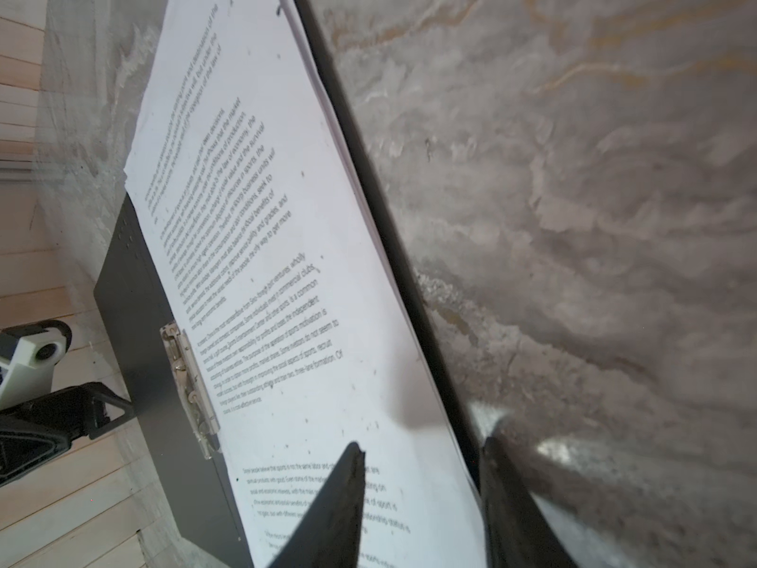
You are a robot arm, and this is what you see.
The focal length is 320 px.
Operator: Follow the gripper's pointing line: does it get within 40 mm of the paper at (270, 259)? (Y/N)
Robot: N
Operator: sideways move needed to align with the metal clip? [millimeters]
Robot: Estimate: 166 mm left.
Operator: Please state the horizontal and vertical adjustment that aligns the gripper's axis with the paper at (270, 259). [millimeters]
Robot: It's 63 mm left and 32 mm up.
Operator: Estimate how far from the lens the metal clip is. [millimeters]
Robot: Somewhere near 236 mm.
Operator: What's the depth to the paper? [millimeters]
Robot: I'd estimate 139 mm.
